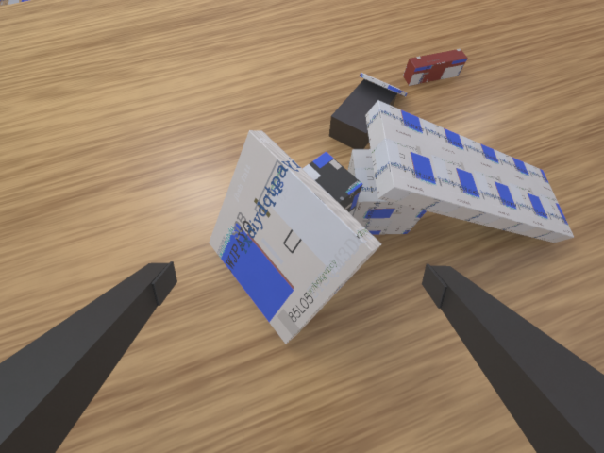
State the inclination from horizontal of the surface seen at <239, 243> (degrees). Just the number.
54
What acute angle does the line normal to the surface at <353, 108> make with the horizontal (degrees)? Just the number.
90
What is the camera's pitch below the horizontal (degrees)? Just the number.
66
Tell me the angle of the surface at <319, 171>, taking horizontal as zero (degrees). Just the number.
0
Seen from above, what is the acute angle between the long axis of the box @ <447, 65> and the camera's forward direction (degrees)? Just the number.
78
